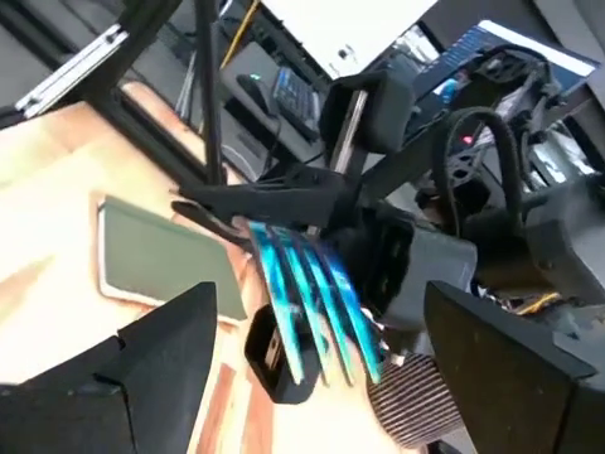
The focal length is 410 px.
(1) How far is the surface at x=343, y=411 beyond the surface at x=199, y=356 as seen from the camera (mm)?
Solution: 461
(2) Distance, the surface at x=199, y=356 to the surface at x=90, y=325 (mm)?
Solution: 299
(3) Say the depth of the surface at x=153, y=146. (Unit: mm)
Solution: 573
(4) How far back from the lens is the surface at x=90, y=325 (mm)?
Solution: 336
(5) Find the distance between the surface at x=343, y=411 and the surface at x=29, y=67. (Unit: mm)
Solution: 598
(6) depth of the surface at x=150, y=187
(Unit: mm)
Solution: 532
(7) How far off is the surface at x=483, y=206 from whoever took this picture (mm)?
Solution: 298
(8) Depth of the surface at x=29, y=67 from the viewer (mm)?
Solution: 491
